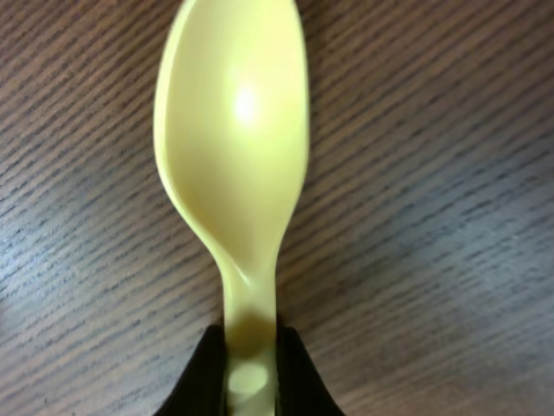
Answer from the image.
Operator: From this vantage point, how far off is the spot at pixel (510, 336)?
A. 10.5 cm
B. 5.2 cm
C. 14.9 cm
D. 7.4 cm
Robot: A
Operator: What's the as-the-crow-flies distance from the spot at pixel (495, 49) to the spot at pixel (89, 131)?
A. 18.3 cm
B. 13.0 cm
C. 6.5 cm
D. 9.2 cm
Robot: D
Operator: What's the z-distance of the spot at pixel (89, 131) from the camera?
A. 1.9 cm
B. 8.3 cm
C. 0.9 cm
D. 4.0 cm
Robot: B
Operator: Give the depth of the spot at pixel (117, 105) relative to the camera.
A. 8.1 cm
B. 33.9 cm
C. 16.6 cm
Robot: A
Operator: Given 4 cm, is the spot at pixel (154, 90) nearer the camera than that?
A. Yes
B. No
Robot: B
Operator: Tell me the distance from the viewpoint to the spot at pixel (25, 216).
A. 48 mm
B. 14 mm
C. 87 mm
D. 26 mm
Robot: C
